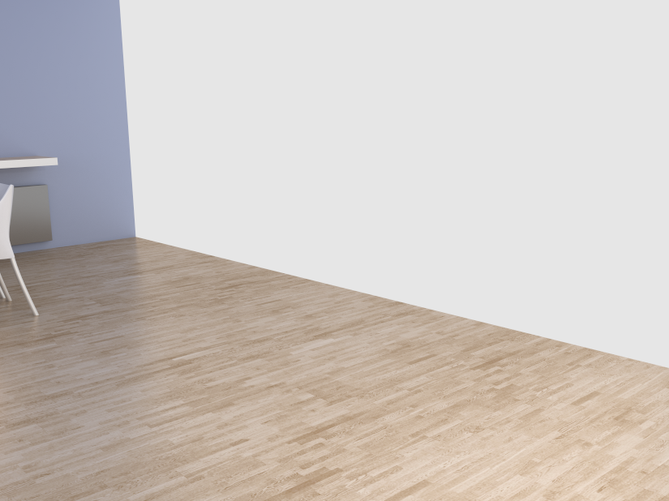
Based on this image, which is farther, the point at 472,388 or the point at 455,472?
the point at 472,388

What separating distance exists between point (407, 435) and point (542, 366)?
3.23 ft

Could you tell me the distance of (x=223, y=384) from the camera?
3158mm

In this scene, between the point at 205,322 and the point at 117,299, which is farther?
the point at 117,299

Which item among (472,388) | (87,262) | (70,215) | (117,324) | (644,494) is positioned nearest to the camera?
(644,494)

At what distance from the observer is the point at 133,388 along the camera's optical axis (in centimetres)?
313

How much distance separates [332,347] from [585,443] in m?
1.42

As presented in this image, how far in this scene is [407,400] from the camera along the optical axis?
2.95 m

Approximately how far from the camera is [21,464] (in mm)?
2460

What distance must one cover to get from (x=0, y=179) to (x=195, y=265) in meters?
1.98

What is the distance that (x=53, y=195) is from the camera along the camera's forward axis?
256 inches

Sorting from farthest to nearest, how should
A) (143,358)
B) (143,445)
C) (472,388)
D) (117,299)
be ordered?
(117,299)
(143,358)
(472,388)
(143,445)

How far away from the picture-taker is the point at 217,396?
3.02m

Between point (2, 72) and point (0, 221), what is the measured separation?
2.51m

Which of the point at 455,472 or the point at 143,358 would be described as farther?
the point at 143,358

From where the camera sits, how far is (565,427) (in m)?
2.68

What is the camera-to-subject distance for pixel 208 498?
87.3 inches

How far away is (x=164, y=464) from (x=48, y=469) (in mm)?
387

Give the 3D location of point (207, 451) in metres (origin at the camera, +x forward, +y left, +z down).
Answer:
(2.54, 0.45, 0.71)

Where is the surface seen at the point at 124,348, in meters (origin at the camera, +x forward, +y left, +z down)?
(3.67, 1.07, 0.50)

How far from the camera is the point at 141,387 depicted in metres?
3.13

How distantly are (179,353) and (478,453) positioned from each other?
66.6 inches

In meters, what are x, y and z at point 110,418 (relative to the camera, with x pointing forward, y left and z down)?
(2.82, 0.88, 0.66)
